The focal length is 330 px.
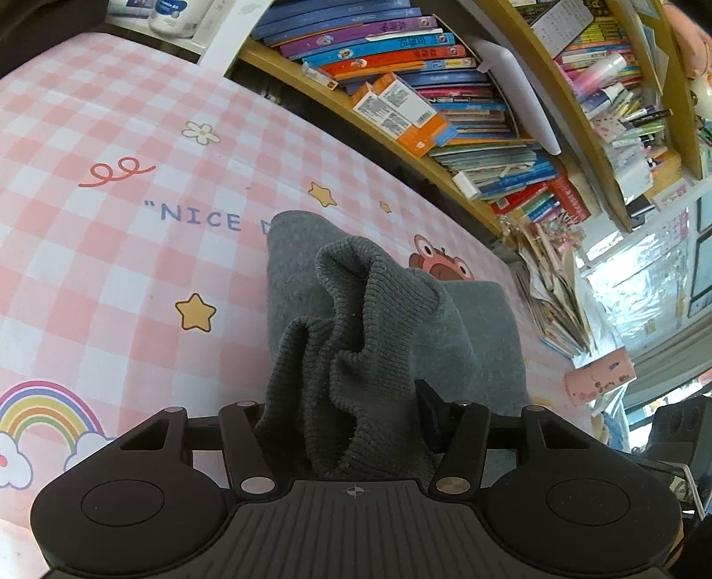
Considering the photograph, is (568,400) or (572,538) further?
(568,400)

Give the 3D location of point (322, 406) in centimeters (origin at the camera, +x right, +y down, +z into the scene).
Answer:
(-1.1, 3.3, 10.9)

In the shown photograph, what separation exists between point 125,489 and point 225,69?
0.45m

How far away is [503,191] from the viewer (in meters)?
0.64

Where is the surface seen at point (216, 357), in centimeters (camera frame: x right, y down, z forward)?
(-8.0, 2.8, 17.8)

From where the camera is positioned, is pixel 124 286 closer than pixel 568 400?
Yes

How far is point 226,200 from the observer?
0.24 m

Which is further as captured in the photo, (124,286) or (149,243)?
(149,243)

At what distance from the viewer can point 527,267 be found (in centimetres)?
63.8

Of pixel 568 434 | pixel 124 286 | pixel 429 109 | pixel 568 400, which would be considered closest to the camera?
pixel 568 434

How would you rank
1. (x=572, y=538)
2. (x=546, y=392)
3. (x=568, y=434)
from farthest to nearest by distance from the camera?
(x=546, y=392) > (x=568, y=434) > (x=572, y=538)

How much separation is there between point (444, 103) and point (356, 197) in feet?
0.89

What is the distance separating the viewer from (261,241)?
0.806 feet

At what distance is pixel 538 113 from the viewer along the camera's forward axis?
0.39 meters

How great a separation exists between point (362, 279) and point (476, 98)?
0.52 m

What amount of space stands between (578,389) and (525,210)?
0.47 meters

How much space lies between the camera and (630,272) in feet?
4.31

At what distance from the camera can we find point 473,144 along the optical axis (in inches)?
21.33

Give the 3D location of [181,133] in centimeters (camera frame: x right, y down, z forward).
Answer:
(-15.7, -15.7, 23.9)

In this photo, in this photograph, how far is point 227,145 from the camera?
0.27m

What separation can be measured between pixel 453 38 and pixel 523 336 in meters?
0.52

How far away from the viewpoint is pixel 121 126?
19.5cm

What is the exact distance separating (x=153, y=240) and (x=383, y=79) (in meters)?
0.41
